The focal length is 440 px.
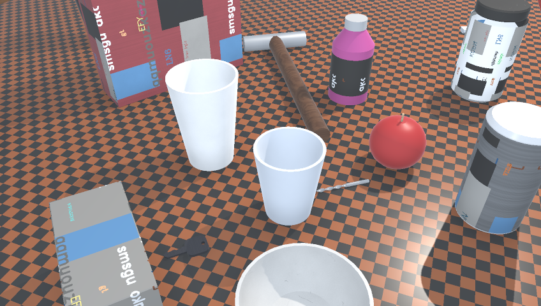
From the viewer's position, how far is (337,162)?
0.541 meters

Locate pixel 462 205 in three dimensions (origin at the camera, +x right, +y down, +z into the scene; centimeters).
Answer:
(19.9, 5.4, 45.7)

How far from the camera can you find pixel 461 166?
535 mm

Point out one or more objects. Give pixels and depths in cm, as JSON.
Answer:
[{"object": "cup", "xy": [289, 185], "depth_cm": 41.6}, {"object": "can", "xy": [503, 169], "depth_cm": 40.0}, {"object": "bottle", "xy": [351, 62], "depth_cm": 60.0}]

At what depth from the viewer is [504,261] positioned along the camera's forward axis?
1.393 ft

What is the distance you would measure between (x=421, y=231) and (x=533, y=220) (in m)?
0.123

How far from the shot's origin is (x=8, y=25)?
2.893 ft

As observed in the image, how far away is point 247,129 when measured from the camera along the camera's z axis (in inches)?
23.53

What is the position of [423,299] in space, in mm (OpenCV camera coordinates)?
(136, 130, 393)

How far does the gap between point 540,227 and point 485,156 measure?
0.118 meters

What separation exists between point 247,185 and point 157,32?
0.267m

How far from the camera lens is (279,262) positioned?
0.394 metres

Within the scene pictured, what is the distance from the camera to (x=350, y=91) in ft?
2.059

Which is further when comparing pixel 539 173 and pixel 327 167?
pixel 327 167

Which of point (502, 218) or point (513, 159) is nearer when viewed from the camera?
point (513, 159)

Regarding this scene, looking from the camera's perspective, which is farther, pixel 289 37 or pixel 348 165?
pixel 289 37

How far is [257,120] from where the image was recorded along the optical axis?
61.3 centimetres

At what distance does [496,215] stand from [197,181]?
12.53 inches
